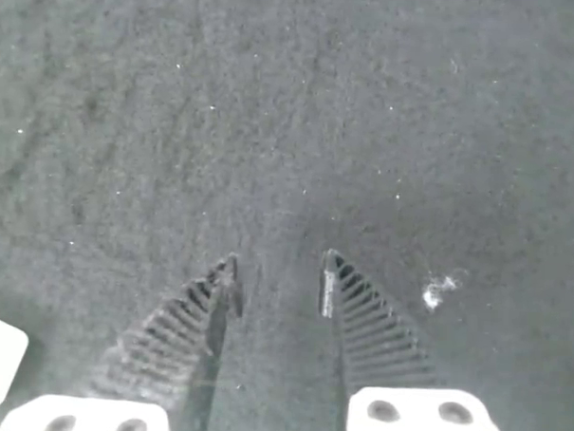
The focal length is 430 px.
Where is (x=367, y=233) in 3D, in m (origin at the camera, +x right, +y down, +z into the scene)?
(0.027, 0.006, 0.146)

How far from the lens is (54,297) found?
152 millimetres

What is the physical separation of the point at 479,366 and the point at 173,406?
112 mm

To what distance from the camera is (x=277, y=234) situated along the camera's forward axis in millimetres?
148

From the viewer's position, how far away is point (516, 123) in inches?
5.66

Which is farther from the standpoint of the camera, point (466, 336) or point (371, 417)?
point (466, 336)

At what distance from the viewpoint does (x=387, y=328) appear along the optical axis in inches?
3.89

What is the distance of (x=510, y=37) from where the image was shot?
0.142 m

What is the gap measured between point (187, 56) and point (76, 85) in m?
0.040

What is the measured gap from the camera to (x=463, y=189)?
0.145 metres

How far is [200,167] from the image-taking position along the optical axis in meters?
0.148

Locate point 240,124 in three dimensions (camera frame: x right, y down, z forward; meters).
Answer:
(-0.016, -0.031, 0.146)

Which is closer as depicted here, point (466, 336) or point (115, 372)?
point (115, 372)

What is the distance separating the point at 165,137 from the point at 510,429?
0.507ft

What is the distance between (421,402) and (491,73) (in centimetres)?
11.2

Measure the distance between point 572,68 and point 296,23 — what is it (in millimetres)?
92

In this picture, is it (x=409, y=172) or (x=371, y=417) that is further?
(x=409, y=172)

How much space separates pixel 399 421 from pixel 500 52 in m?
0.122

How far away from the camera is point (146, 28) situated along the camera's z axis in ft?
0.477

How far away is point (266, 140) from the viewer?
0.479ft

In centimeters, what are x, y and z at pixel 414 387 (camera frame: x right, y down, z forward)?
(2.4, 3.3, 8.3)
